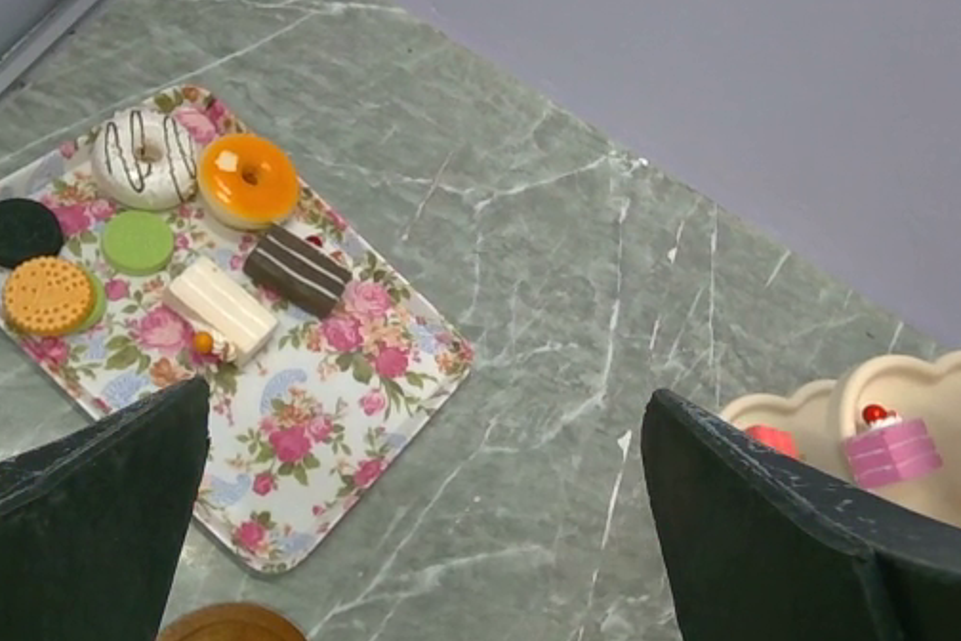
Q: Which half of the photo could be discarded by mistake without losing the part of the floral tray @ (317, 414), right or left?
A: right
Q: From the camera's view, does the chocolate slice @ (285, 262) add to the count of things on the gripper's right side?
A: no
